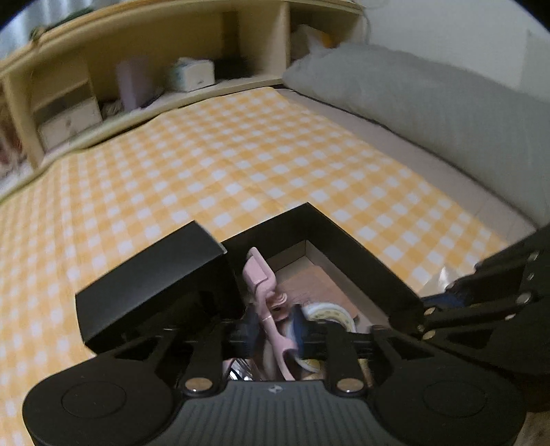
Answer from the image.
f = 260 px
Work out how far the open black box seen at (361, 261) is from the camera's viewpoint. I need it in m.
0.188 metres
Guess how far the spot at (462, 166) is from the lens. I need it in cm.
37.2 centimetres
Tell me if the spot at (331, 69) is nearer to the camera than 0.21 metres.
No
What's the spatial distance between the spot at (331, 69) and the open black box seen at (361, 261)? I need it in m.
0.529 metres
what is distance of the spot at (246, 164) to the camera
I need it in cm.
35.8 centimetres
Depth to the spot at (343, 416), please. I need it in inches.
1.9 inches
